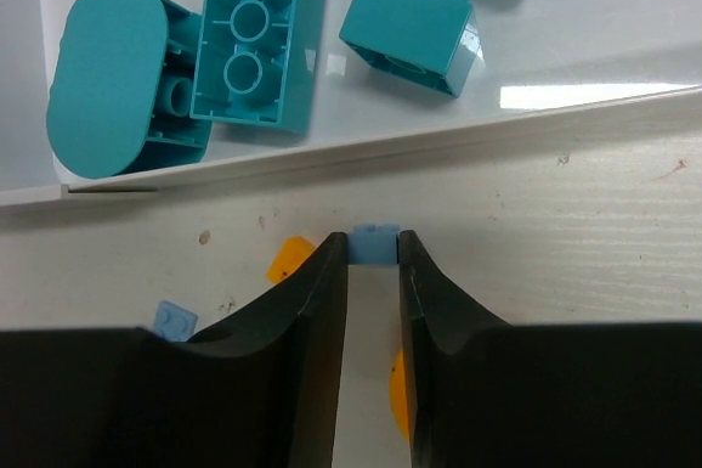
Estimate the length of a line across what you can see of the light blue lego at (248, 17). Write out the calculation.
True size ≈ 3.6 cm
Edges: (204, 12), (321, 27)
Apparent size = √((321 − 204)² + (27 − 12)²) = 118 px
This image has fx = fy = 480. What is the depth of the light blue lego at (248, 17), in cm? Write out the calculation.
Distance from the camera = focal length × true size ÷ apparent size = 480 × 3.6 ÷ 118 = 14.6 cm
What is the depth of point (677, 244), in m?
0.139
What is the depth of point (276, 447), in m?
0.060
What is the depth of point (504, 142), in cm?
15.1
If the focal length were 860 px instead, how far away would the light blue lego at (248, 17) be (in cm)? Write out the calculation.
Distance from the camera = focal length × true size ÷ apparent size = 860 × 3.6 ÷ 118 = 26.2 cm
